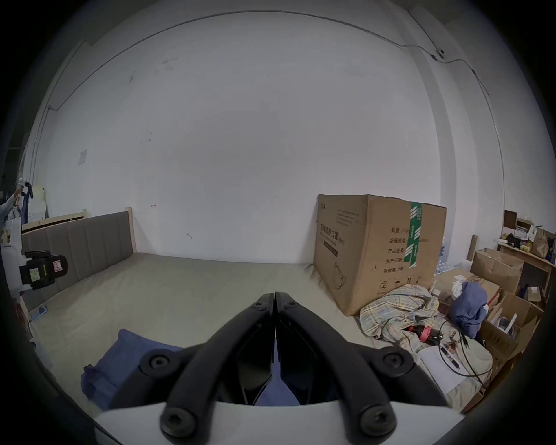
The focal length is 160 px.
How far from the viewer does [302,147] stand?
3.436 feet

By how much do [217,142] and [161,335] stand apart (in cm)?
113.4

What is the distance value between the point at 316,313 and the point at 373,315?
231 millimetres

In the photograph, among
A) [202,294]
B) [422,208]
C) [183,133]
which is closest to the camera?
[422,208]

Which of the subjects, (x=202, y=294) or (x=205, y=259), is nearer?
(x=202, y=294)

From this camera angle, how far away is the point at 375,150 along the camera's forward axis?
3.502 ft

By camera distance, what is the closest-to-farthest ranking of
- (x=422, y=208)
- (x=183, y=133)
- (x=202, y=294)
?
(x=422, y=208), (x=202, y=294), (x=183, y=133)

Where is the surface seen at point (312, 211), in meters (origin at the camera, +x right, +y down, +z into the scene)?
(0.241, -0.079, 1.126)

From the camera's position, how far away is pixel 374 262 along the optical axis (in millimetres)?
538

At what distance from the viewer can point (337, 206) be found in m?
0.77

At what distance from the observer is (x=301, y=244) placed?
116.0 cm

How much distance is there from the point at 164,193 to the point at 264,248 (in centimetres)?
87.0

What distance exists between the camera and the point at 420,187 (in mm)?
1141

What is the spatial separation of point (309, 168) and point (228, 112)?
0.71m

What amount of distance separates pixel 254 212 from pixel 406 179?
4.314 feet

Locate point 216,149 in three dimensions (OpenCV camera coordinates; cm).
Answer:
(-42.6, -51.2, 101.7)

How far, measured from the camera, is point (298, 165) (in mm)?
1067

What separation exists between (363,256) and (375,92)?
1447mm

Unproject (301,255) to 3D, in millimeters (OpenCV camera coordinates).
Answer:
(168, 240, 1174)

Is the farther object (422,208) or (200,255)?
(200,255)

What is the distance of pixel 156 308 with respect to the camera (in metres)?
0.50

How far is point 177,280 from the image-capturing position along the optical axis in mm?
772

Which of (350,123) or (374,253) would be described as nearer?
(374,253)
